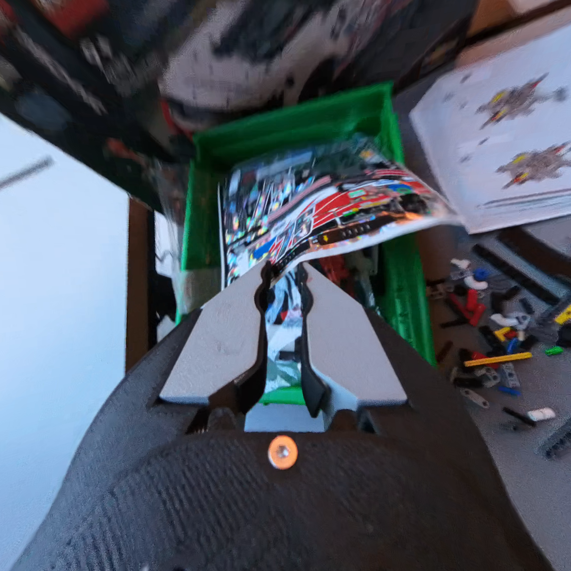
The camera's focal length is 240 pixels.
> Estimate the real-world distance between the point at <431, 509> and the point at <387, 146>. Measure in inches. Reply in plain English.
The vector from the point at <431, 509> to the point at <387, 146> has a length of 10.4 in.
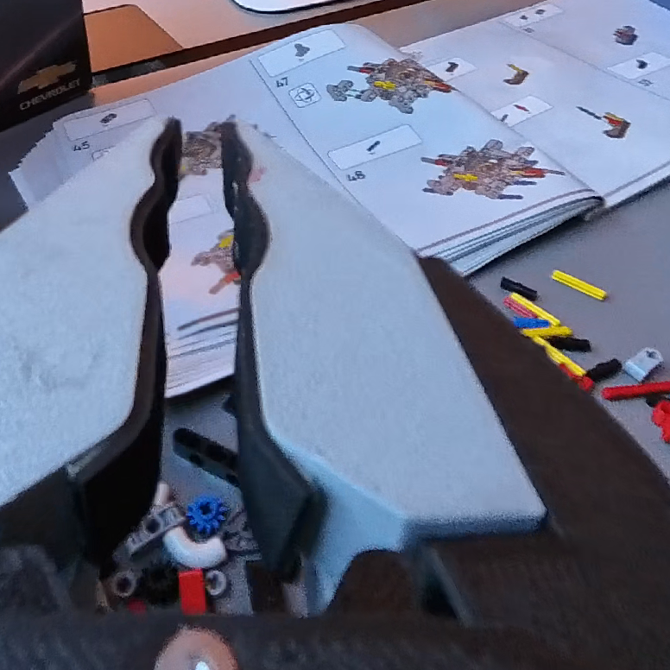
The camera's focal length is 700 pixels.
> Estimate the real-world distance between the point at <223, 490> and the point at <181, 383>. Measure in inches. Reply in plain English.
The vector from the point at <223, 490> to the point at <181, 383> has a length of 1.7 in.
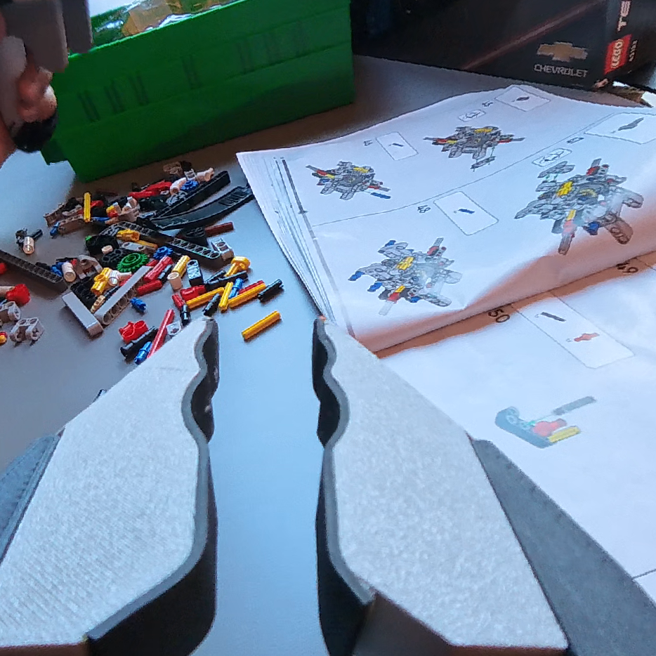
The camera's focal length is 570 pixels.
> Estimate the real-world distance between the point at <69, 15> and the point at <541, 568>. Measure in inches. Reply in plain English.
The vector from the point at <69, 15> to the point at <541, 568> has a length of 17.1 in.
